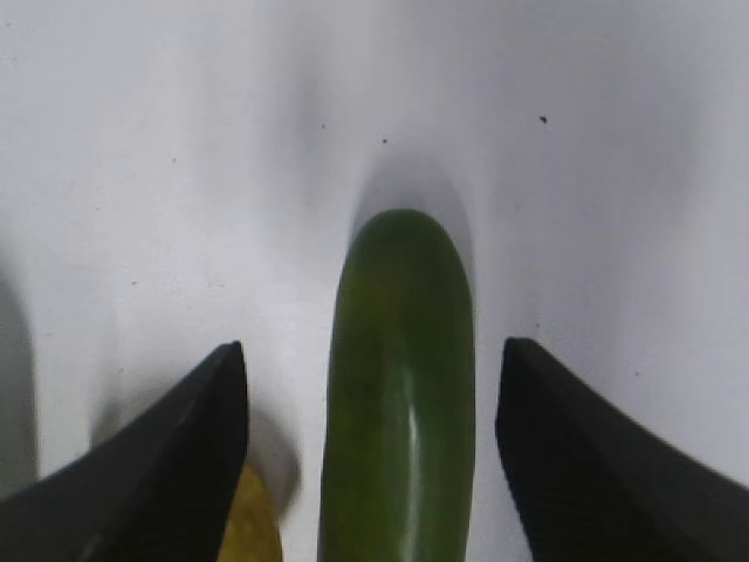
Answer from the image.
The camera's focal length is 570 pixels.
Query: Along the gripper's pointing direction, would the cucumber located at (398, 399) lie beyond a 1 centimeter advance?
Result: yes
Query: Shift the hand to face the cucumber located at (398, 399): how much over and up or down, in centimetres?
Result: 0.7 to the right / 2.3 down
